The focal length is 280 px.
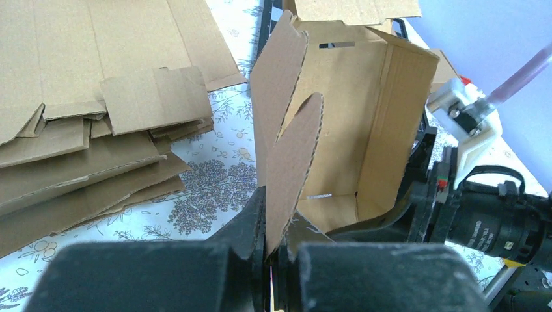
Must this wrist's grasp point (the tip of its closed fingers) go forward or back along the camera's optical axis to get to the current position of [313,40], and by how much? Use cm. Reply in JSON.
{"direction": "forward", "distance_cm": 7.3}

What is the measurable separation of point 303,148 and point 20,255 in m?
0.293

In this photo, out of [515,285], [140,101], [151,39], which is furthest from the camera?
[515,285]

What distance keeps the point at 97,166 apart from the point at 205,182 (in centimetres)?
10.9

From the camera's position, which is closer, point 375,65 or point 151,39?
point 375,65

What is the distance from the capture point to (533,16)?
500 millimetres

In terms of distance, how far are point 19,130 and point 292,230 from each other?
25.3cm

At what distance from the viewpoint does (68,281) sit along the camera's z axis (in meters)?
0.030

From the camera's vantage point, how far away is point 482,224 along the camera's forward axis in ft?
0.701

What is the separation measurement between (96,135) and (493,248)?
0.341 meters

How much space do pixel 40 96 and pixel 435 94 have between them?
1.103ft

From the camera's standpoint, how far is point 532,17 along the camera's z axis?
0.501 meters

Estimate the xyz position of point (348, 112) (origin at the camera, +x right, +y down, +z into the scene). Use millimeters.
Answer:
(69, -45, 273)

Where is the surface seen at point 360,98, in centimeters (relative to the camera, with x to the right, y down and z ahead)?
(8.0, -5.8, 26.6)

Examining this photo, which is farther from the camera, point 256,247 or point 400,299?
point 256,247

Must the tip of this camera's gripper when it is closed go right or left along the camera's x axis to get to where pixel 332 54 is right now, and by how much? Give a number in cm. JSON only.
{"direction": "right", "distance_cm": 4.9}

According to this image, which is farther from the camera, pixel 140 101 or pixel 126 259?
pixel 140 101

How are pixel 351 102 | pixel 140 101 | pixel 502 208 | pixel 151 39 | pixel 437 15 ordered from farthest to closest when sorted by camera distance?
pixel 437 15, pixel 151 39, pixel 351 102, pixel 140 101, pixel 502 208

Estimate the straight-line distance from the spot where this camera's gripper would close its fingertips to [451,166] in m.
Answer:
0.150

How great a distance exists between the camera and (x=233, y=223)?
9.2cm

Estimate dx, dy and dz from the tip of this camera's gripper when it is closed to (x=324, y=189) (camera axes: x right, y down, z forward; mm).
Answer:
(56, 16, 172)

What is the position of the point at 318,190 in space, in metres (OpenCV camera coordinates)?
(0.047, 0.036, 0.320)

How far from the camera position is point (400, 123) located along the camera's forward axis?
254mm

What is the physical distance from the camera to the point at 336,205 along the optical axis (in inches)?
12.75

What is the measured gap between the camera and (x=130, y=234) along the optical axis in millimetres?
278

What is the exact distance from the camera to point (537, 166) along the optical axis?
0.565 metres

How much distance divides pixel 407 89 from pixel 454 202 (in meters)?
0.100
